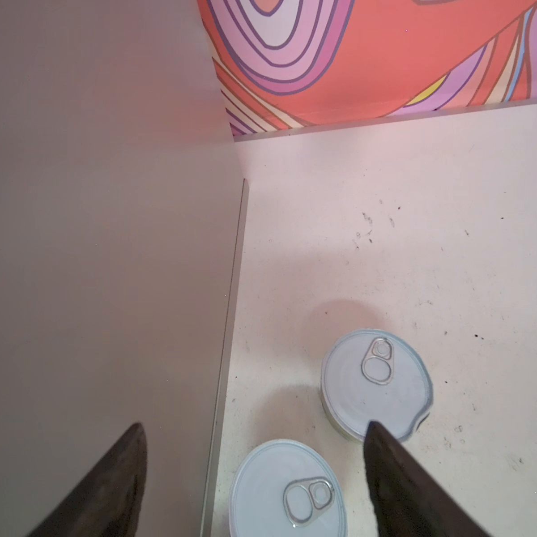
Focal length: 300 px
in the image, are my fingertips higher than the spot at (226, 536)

Yes.

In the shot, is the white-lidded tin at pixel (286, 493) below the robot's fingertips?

Yes.

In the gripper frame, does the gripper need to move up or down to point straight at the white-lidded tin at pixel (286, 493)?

Down.

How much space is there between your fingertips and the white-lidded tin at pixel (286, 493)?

5.3 in.

